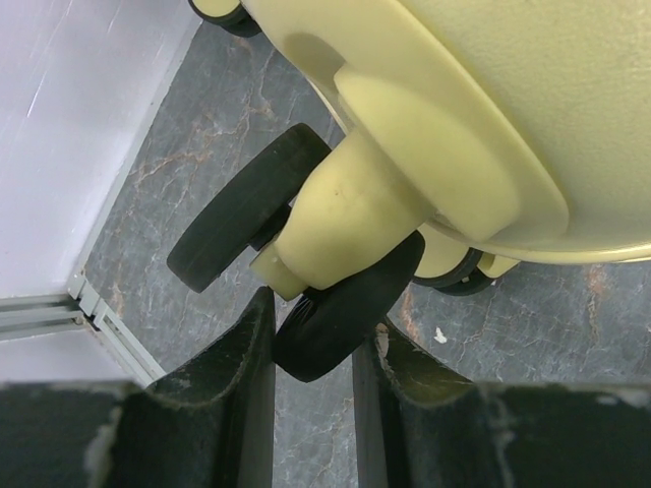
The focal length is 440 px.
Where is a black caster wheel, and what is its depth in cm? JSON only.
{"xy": [336, 314], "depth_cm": 10.7}
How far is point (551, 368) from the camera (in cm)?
25.5
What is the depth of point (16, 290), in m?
0.442
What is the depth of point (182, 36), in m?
0.397
